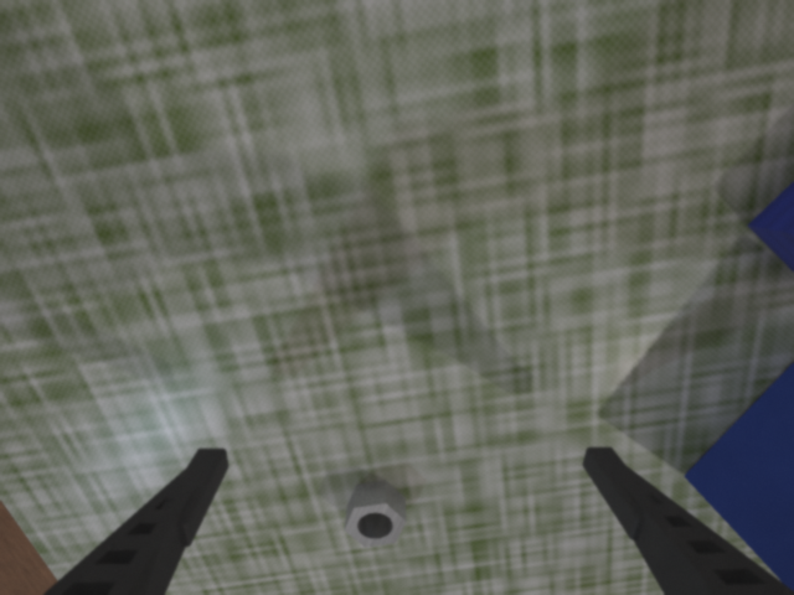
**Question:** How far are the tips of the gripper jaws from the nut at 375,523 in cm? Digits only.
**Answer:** 5.0

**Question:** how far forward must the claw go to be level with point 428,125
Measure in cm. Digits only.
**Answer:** 2.1

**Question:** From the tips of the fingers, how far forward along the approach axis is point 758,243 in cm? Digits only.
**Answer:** 1.9

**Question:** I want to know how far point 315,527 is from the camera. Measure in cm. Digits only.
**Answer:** 14.6

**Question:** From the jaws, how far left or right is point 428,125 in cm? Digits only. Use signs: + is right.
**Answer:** 0.5

